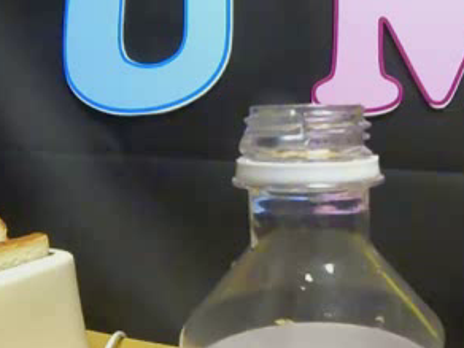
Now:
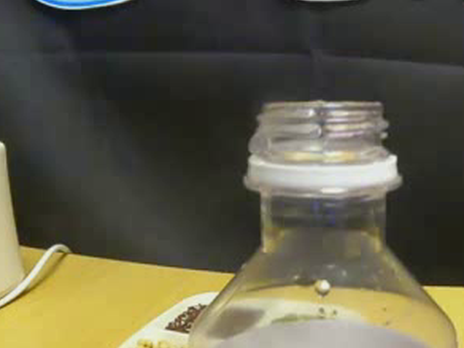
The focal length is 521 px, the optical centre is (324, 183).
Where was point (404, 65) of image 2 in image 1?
[425, 175]
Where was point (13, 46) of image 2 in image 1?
[64, 146]
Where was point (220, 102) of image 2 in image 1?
hidden
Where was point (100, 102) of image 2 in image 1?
[151, 201]
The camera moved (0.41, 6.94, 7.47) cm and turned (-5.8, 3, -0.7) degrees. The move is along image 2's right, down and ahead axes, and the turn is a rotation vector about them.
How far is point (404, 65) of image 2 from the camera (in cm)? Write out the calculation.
Same point in image 1: (425, 175)
Lens distortion: too large to triangulate
Depth by eye ≈ 53.6 cm
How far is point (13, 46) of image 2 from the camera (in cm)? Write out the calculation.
Same point in image 1: (64, 146)
Lens distortion: too large to triangulate
Depth by eye ≈ 58.7 cm
